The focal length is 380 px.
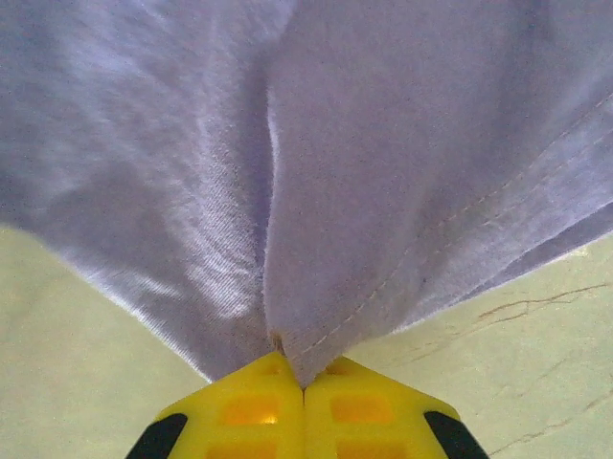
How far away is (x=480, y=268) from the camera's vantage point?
0.09 m

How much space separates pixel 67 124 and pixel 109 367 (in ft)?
0.22

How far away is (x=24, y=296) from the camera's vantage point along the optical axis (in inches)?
3.96

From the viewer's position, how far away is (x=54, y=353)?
10.4 cm

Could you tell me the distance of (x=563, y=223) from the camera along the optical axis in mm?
90

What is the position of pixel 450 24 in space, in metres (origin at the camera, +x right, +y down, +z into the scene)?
(0.034, -0.046, 0.083)

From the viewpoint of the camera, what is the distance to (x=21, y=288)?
100mm

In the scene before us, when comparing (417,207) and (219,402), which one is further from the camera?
(417,207)

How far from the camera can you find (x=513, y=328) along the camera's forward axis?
96 mm

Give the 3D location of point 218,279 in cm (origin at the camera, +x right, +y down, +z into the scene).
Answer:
(-2.1, 1.3, 9.7)

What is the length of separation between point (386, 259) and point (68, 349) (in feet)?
0.30

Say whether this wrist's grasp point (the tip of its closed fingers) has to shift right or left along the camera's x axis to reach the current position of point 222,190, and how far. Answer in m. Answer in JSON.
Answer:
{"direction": "left", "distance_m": 0.020}

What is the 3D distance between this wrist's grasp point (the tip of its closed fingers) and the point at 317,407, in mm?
28

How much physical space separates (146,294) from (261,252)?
3.2 centimetres

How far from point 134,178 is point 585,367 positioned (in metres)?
0.13

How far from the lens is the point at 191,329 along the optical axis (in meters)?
0.10

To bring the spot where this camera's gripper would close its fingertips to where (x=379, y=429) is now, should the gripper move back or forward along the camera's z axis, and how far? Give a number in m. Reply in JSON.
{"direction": "back", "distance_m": 0.034}

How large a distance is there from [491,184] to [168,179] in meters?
0.08

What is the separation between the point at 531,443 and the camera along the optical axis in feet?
0.34

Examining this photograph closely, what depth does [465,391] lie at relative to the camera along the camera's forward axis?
0.10 metres

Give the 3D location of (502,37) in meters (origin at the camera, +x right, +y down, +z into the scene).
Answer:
(0.045, -0.043, 0.084)

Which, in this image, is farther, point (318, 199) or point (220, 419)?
point (318, 199)

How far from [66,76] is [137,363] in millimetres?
76

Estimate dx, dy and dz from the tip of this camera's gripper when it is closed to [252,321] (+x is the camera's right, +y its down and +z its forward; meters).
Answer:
(-0.013, -0.011, 0.005)
